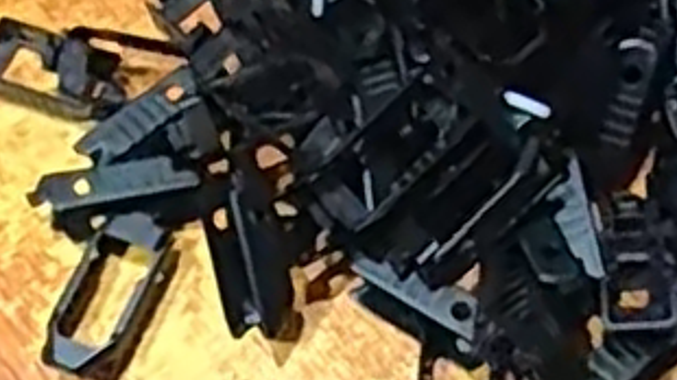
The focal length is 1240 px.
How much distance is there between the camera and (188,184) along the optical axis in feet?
1.158

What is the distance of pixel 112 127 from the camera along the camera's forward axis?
35.6 cm

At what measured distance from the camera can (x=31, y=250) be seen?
14.31 inches

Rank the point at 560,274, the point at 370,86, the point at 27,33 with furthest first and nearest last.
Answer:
the point at 27,33, the point at 370,86, the point at 560,274

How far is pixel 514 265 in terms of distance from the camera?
1.082 feet

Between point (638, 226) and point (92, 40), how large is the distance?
0.171 meters

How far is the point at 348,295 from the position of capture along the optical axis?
35.3 cm

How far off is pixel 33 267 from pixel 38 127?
4.6 cm

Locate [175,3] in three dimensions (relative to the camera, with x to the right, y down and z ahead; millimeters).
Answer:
(-52, -60, 400)

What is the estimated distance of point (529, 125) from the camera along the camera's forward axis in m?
0.328

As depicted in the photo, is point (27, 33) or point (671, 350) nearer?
point (671, 350)

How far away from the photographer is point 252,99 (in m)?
0.361

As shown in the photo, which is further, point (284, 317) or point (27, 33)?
point (27, 33)

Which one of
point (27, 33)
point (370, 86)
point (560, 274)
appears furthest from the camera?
point (27, 33)

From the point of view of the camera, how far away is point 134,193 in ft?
1.156

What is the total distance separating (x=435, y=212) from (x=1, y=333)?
0.126 meters

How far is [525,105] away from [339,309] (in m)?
0.078

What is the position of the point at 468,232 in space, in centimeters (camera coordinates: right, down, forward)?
(3.4, 1.1, 32.6)

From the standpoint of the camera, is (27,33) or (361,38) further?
(27,33)

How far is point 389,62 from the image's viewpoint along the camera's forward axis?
1.169 ft

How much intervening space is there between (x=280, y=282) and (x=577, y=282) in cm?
8.1

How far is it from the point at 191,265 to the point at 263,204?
0.118 feet

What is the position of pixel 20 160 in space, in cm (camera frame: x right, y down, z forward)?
(-9.6, -0.9, 37.6)
